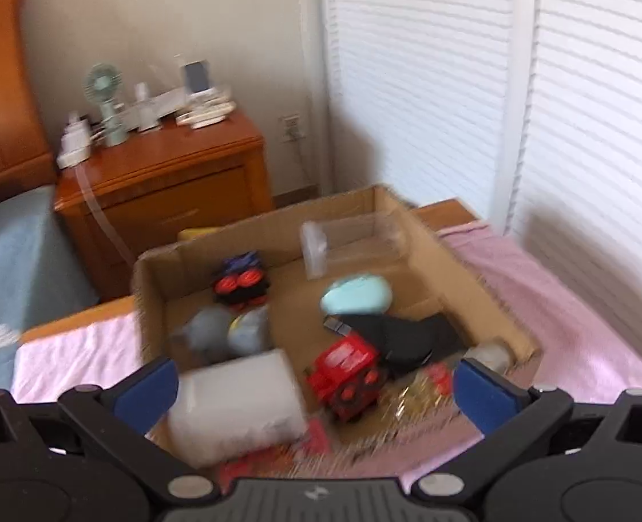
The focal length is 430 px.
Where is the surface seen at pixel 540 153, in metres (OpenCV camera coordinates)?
(0.331, -0.162, 0.568)

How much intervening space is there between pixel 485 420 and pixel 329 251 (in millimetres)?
299

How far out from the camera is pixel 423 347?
0.980 feet

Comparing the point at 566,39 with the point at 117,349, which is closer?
the point at 117,349

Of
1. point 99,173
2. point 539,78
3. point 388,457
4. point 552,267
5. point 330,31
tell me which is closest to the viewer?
point 388,457

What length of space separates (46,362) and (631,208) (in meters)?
0.705

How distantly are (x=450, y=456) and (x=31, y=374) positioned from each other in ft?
1.284

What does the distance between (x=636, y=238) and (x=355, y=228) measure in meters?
0.383

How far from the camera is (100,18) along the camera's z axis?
2.899 ft

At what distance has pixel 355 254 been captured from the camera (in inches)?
16.26

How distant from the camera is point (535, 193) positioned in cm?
60.8

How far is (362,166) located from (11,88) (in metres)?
1.003

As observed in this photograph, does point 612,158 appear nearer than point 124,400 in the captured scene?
No

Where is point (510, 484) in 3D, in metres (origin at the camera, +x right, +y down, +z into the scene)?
(0.030, 0.036, 0.056)

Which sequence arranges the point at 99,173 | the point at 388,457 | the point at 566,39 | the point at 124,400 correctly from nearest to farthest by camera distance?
the point at 124,400 → the point at 388,457 → the point at 566,39 → the point at 99,173

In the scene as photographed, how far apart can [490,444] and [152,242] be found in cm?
93.9

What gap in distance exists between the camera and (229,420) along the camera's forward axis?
24.0 centimetres

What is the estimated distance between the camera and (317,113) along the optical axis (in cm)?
132.4

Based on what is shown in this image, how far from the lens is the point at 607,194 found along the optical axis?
470mm

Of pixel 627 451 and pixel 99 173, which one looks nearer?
pixel 627 451

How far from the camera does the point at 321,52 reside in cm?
118.8

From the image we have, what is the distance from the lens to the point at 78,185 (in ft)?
2.609

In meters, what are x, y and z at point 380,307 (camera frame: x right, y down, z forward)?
(0.048, 0.037, 0.341)
